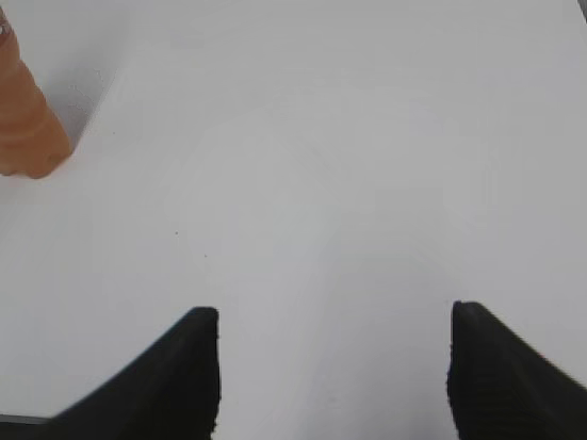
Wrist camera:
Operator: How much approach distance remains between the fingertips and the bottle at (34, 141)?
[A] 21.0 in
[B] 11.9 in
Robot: [B] 11.9 in
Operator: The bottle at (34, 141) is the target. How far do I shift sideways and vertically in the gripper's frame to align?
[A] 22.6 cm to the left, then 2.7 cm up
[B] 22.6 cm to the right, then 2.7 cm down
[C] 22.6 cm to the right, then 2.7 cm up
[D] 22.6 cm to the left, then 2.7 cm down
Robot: [D] 22.6 cm to the left, then 2.7 cm down
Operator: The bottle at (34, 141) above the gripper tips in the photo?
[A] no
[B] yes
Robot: [B] yes
